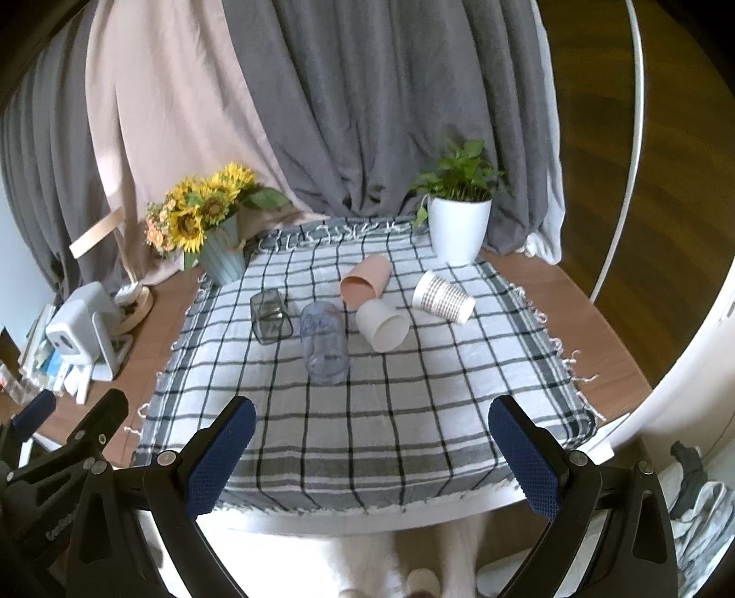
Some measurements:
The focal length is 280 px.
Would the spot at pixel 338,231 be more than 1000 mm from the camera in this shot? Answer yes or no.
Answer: no
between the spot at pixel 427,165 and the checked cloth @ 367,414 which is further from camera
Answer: the spot at pixel 427,165
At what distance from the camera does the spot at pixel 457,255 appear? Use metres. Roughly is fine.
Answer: 0.59 m
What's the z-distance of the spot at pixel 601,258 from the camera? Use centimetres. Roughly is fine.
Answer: 44 cm
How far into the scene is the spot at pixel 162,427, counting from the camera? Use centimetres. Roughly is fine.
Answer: 35 cm
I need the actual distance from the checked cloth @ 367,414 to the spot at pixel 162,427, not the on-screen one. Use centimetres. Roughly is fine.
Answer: 34 cm
